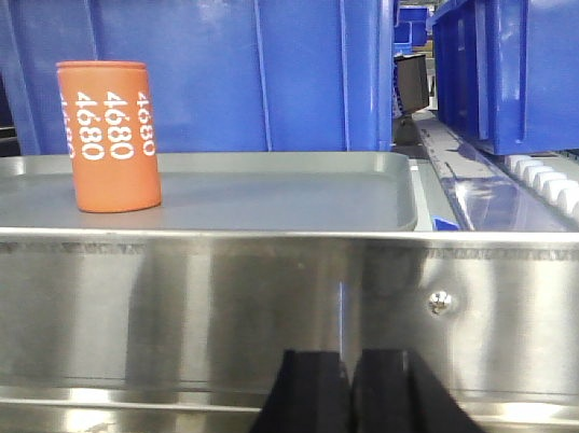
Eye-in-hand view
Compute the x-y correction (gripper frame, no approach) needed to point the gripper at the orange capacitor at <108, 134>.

Left 12.5 centimeters, up 2.1 centimeters.

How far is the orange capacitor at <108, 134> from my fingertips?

22.8 centimeters.

